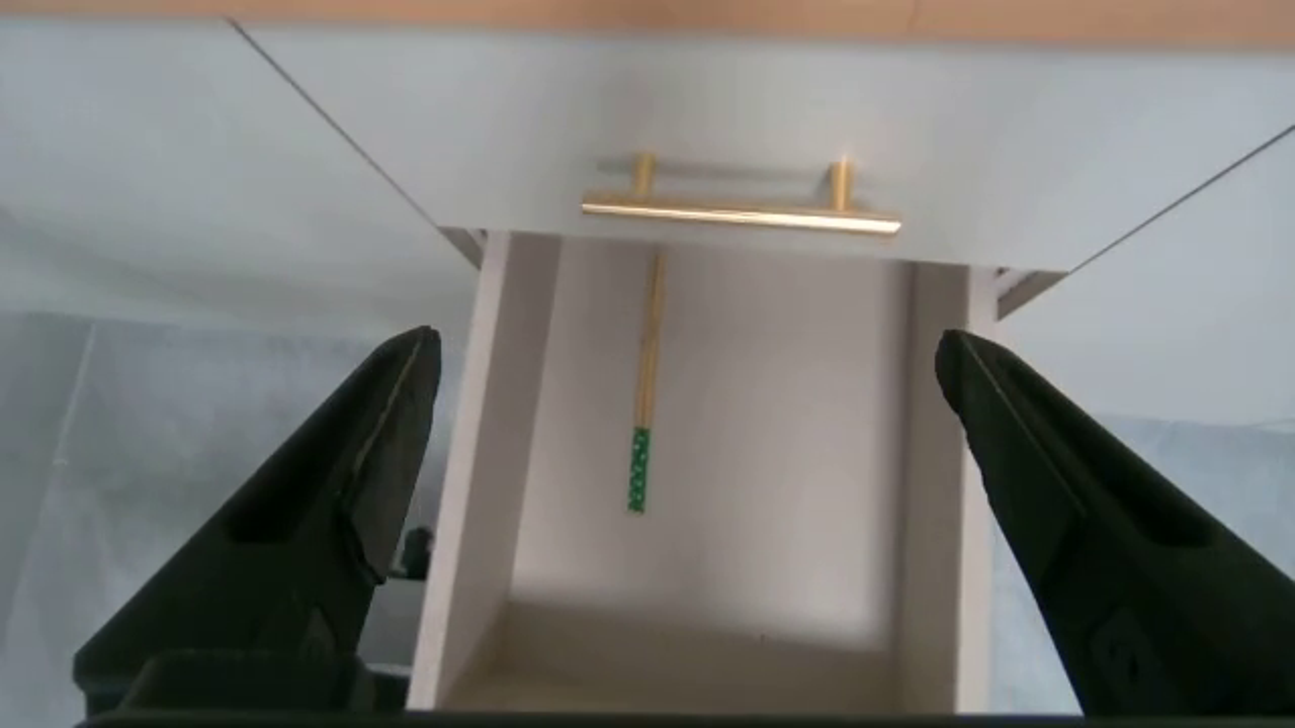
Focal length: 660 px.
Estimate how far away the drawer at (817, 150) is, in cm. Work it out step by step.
Actual size ≈ 38.3 cm
Edges: (353, 136), (1227, 164)
Apparent size = √((1227 − 353)² + (164 − 136)²) = 874 px
Depth = focal length × actual size ÷ apparent size = 660 × 38.3 ÷ 874 = 28.9 cm
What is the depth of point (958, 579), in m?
0.44
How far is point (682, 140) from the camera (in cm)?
29.0
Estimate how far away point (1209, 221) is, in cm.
32.2
